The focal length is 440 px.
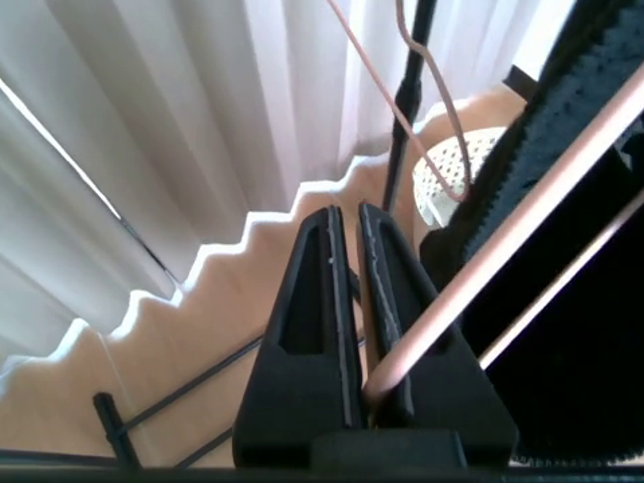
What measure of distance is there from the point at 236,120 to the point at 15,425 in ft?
3.46

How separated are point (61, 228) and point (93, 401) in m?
0.53

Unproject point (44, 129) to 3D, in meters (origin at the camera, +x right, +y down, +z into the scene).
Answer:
(-0.509, -0.206, 0.794)

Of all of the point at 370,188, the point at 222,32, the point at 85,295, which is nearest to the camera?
the point at 222,32

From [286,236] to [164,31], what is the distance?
30.80 inches

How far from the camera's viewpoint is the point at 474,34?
141.0cm

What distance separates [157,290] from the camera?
1.34 metres

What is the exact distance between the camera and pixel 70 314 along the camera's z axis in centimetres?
124.6

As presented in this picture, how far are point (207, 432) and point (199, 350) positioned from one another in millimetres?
230

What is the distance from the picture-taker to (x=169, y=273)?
1338 mm

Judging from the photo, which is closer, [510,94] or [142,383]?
[142,383]

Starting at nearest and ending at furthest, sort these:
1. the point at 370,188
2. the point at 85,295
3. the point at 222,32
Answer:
the point at 222,32 → the point at 85,295 → the point at 370,188

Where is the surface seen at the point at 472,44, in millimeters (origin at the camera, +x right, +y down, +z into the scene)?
(503, -652, 1457)

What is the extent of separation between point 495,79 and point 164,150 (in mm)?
1323

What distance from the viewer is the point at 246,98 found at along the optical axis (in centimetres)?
106.8

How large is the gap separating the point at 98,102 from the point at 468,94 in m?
1.35

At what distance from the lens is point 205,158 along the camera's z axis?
1136 millimetres

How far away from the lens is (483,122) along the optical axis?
5.535 feet

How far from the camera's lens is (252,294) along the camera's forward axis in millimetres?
1372

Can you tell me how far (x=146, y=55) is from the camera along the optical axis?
822 millimetres

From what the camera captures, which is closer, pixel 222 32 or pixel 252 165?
pixel 222 32

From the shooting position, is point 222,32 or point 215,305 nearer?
point 222,32

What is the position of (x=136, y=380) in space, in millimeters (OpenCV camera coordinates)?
(-536, 403, 1251)
